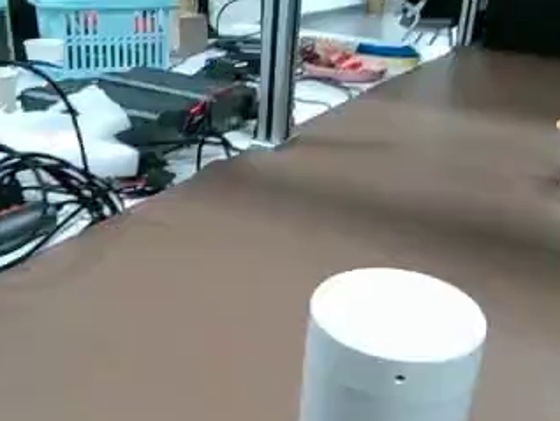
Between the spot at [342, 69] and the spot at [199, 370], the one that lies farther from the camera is the spot at [342, 69].
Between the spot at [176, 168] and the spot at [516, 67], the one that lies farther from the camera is the spot at [516, 67].
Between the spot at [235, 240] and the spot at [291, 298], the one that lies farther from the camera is the spot at [235, 240].
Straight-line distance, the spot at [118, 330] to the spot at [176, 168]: 39.7 cm.
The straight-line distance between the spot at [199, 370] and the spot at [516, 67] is 147.4 cm.
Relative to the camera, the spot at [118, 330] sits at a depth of 53.4 cm.
